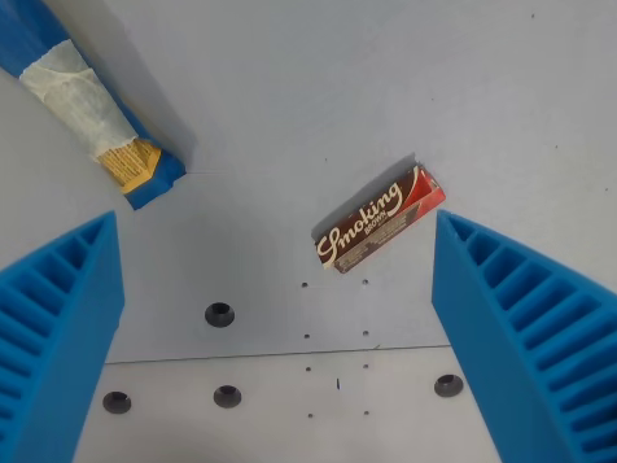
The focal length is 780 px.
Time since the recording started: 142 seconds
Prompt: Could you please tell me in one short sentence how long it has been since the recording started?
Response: It has been 142 seconds since the recording started.

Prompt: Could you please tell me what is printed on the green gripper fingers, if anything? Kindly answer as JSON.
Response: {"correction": "The gripper fingers are blue, not green.", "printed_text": null}

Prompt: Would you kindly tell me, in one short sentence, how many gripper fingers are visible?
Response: There are two gripper fingers visible.

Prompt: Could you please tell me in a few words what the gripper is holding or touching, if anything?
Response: Nothing; it's empty.

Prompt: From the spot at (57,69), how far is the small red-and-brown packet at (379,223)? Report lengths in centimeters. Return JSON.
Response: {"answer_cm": 18.3}

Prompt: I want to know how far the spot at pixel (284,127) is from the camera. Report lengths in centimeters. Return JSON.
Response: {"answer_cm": 42.4}

